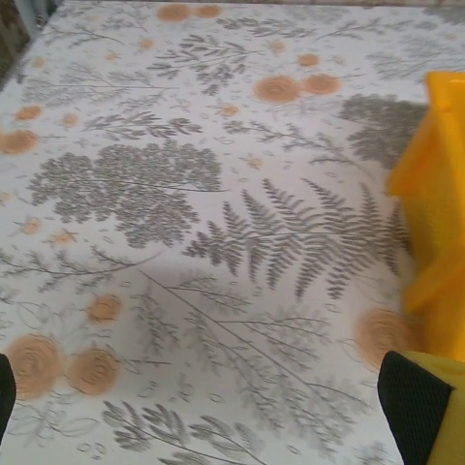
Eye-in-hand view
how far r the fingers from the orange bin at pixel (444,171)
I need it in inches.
7.7 inches.
